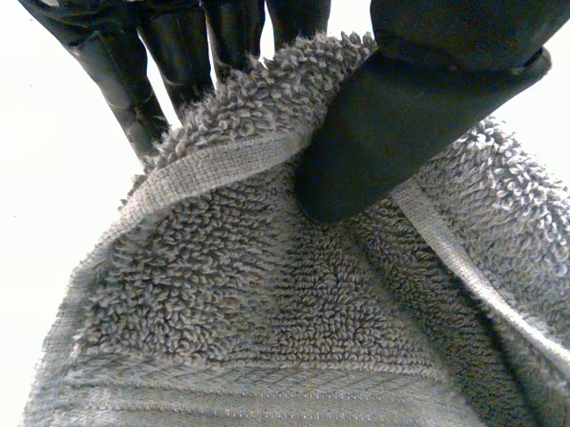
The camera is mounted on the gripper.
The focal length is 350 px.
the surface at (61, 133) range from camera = 58.2 cm.
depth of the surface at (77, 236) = 57.7 cm.
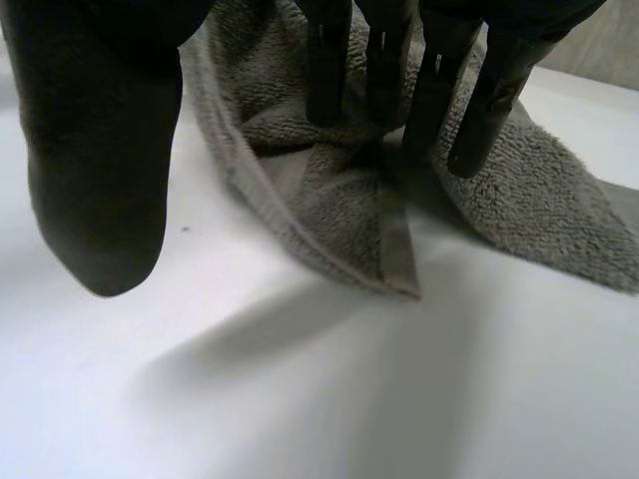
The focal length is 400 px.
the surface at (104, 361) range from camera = 17.3 cm.
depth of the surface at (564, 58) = 61.7 cm.
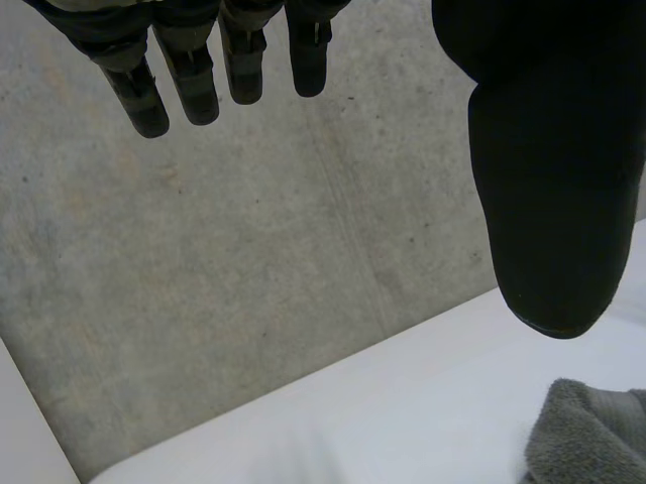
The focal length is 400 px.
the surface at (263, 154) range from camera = 65.2 cm.
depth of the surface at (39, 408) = 61.3 cm.
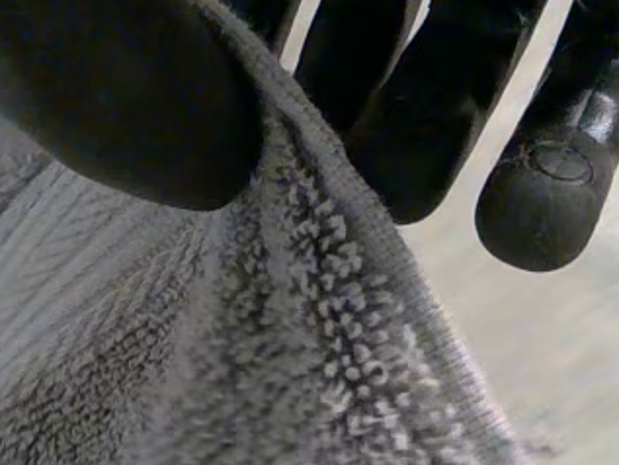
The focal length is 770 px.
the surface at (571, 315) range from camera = 54.5 cm.
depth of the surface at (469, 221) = 56.7 cm.
